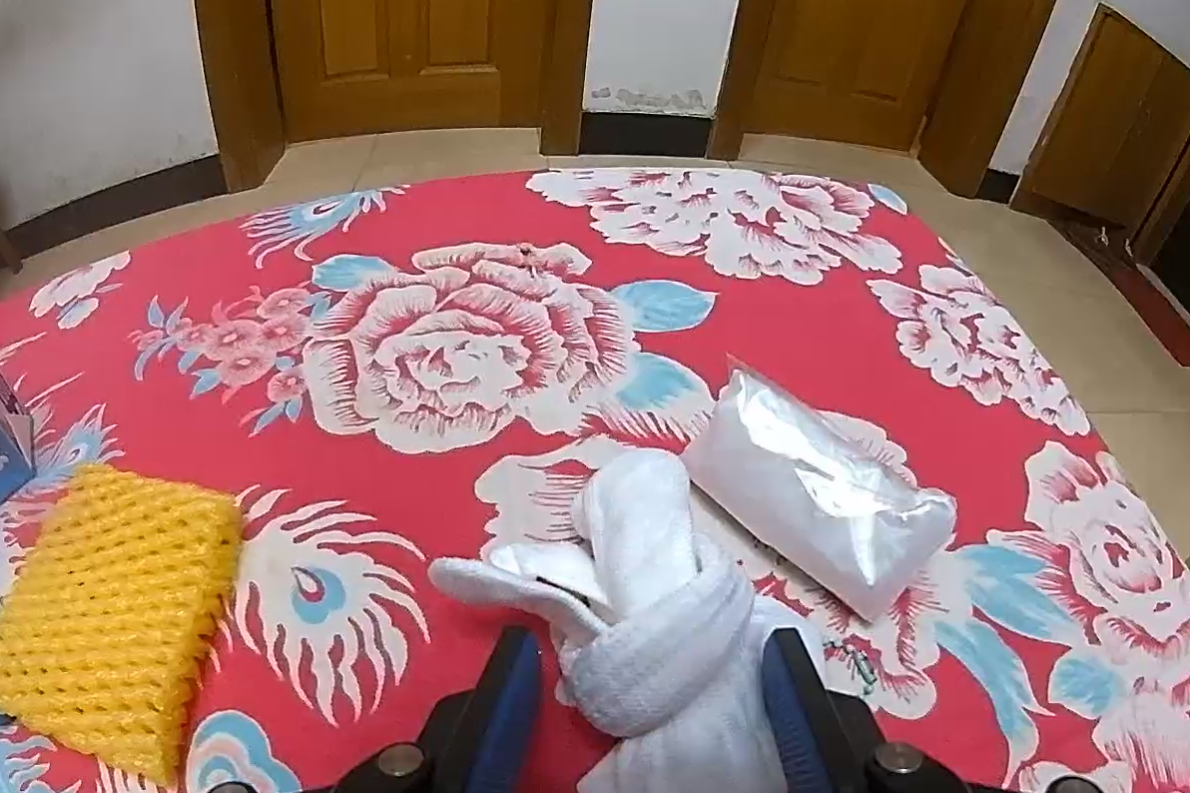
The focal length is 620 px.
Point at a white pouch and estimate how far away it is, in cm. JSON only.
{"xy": [803, 488], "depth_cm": 14.7}
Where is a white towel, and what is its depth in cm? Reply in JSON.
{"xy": [664, 637], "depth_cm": 11.1}
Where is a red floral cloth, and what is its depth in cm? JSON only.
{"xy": [403, 376], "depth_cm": 18.6}
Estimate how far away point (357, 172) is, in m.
1.312
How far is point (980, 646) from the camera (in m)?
0.154
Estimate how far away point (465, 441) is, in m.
0.173
